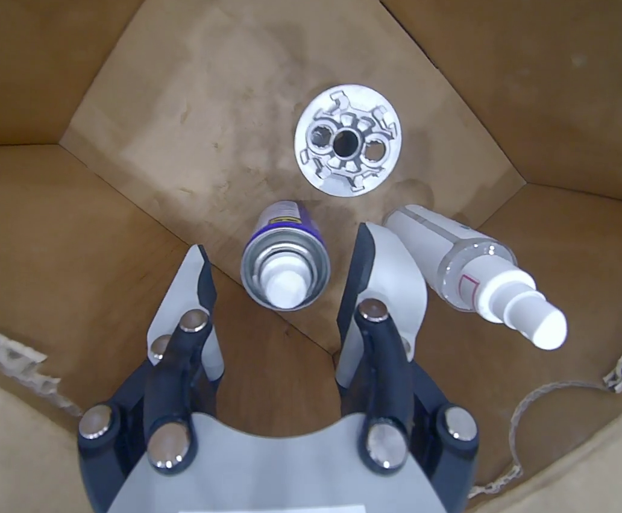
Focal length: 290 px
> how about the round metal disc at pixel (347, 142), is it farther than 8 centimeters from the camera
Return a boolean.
True
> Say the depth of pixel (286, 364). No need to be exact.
~22 centimeters
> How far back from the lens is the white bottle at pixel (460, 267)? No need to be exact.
~15 centimeters
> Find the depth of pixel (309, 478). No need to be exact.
~6 centimeters
